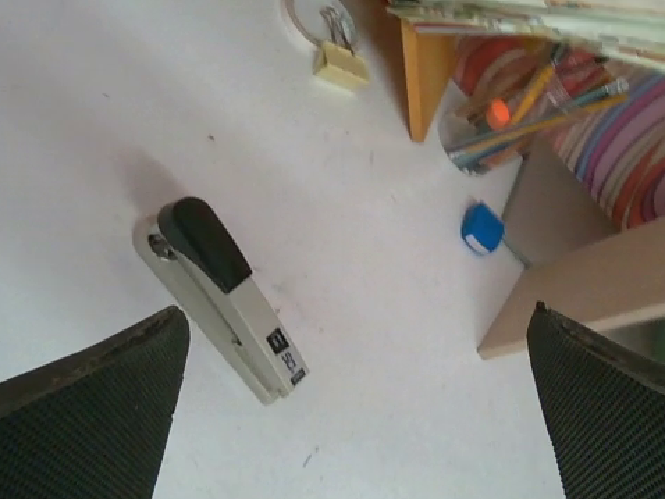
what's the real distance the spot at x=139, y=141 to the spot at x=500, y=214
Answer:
16.2 inches.
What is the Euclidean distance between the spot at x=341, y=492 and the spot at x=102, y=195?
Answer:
10.5 inches.
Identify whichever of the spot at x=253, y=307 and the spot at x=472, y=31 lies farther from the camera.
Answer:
The spot at x=472, y=31.
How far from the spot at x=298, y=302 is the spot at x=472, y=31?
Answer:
9.8 inches.
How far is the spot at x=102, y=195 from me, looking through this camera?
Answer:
14.6 inches.
